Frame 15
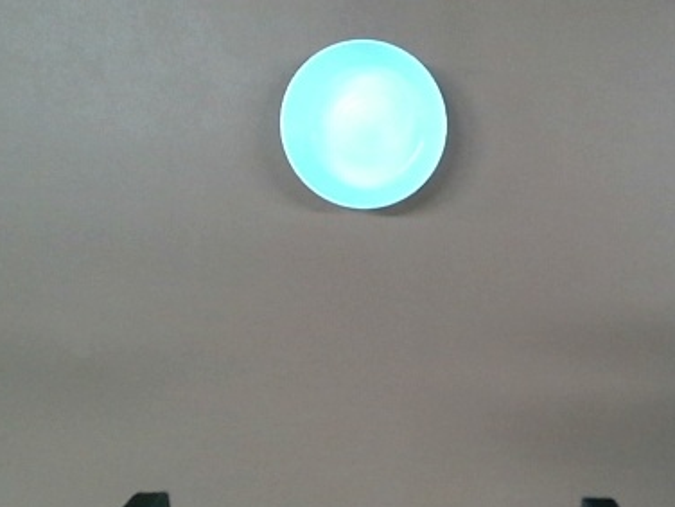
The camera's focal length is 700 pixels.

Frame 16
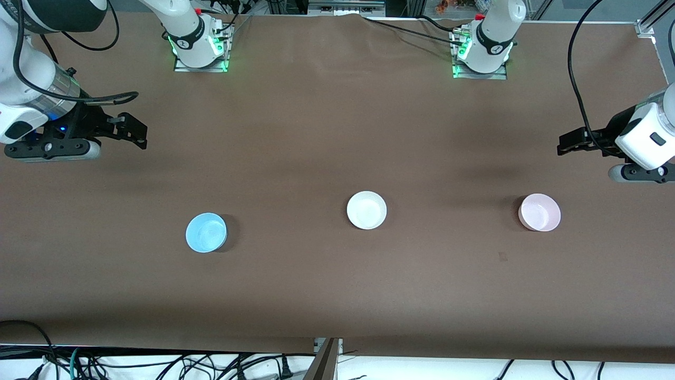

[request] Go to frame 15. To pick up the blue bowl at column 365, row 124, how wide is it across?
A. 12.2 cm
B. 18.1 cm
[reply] A
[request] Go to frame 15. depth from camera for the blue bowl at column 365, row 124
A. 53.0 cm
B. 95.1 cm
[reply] A
